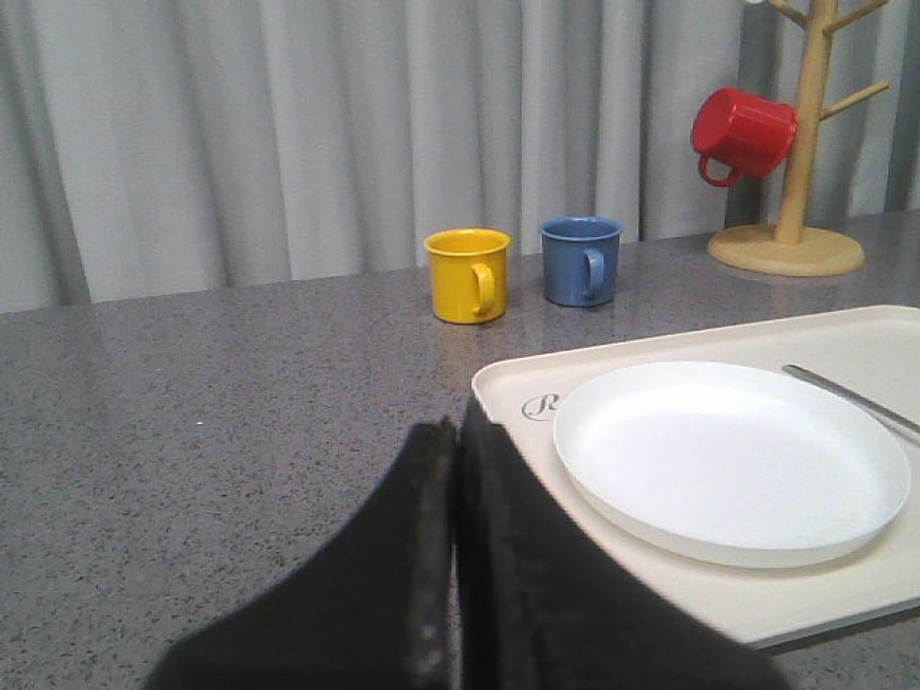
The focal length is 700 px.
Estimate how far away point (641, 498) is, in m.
0.386
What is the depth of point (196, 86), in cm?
69.7
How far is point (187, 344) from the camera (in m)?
0.619
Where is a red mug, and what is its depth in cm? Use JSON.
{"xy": [745, 130], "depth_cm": 68.0}
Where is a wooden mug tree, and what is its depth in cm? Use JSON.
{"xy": [787, 247], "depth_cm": 75.8}
